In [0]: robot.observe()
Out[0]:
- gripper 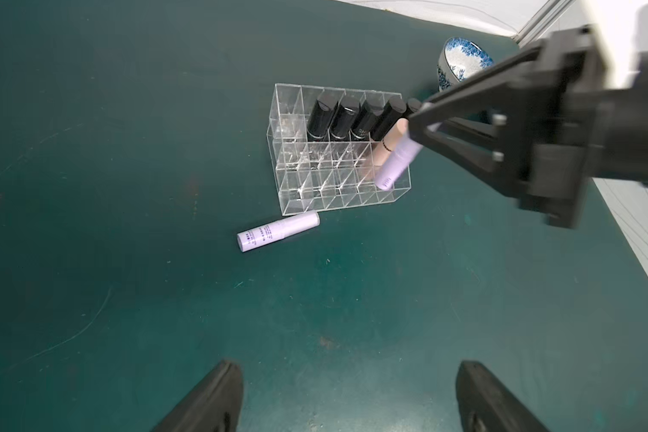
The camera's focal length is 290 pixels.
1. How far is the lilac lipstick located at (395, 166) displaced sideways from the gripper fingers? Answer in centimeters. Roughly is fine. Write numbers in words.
Right by four centimetres.
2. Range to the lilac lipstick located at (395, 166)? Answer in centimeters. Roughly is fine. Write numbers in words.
Twenty-five centimetres.
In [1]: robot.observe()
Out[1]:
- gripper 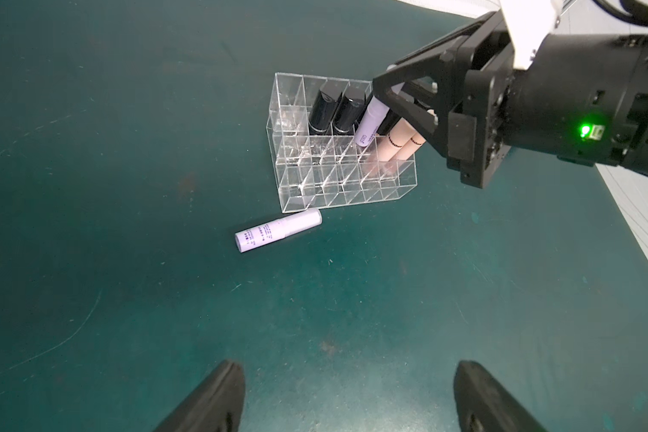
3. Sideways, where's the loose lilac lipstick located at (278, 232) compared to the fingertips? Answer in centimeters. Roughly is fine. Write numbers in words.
Left by seven centimetres.
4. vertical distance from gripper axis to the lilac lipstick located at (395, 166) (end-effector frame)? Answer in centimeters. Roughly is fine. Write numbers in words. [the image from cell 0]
Up by one centimetre.
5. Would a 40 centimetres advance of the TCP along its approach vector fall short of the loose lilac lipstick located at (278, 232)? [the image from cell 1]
No.
